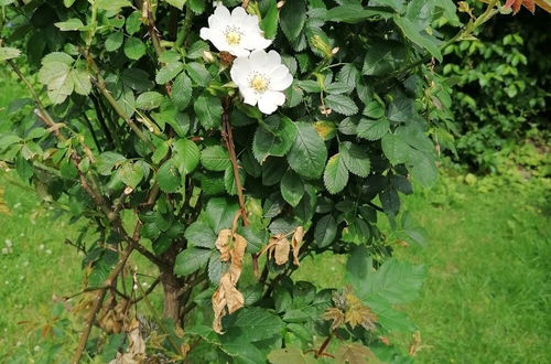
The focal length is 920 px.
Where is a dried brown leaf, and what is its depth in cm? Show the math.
Location: (225, 300)
Opposite edges: (217, 332), (229, 274)
Span in the image = √((229 − 217)² + (332 − 274)²) = 59 px
Actual span ≈ 5.8 cm
Depth = focal length × actual span ÷ span in the image = 920 × 5.8 ÷ 59 = 90.4 cm
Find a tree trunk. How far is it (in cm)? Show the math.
Location: (171, 296)
Opposite edges: (169, 271), (176, 323)
Span in the image = √((176 − 169)² + (323 − 271)²) = 52 px
Actual span ≈ 6.7 cm
Depth = focal length × actual span ÷ span in the image = 920 × 6.7 ÷ 52 = 118.5 cm
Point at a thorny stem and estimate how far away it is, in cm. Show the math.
Location: (235, 167)
Opposite edges: (224, 98), (257, 275)
Span in the image = √((257 − 224)² + (275 − 98)²) = 180 px
Actual span ≈ 17.5 cm
Depth = focal length × actual span ÷ span in the image = 920 × 17.5 ÷ 180 = 89.4 cm
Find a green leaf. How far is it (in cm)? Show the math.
Location: (384, 279)
Opposite edges: (346, 269), (420, 287)
Span in the image = √((420 − 346)² + (287 − 269)²) = 76 px
Actual span ≈ 8.1 cm
Depth = focal length × actual span ÷ span in the image = 920 × 8.1 ÷ 76 = 98.1 cm
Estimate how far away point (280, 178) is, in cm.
92.6
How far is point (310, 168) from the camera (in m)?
0.890
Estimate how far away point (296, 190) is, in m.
0.917
